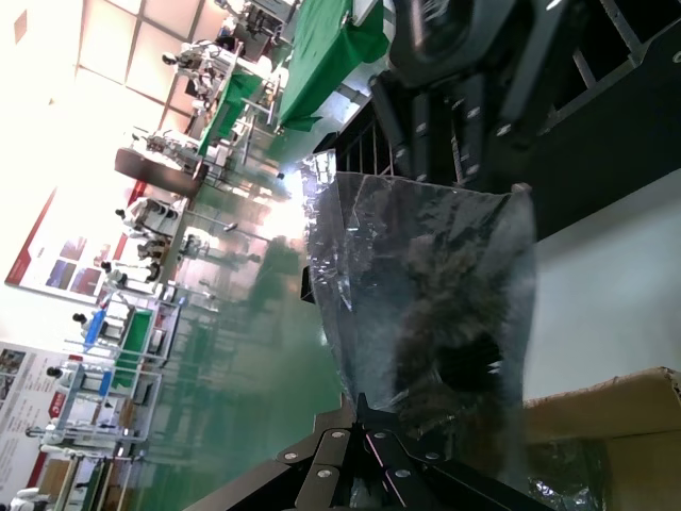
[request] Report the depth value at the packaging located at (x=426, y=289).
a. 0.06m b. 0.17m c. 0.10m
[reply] b
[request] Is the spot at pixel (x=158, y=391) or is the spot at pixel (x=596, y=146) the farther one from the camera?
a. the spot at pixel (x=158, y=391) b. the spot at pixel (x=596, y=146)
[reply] a
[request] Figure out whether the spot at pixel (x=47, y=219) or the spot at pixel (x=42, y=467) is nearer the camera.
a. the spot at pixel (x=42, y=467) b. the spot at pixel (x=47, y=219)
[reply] a
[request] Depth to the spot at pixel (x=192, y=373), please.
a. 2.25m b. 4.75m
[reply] b
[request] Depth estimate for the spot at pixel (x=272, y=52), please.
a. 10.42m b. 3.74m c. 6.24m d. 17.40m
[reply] c
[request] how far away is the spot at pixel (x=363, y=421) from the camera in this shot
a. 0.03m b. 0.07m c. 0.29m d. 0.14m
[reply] d
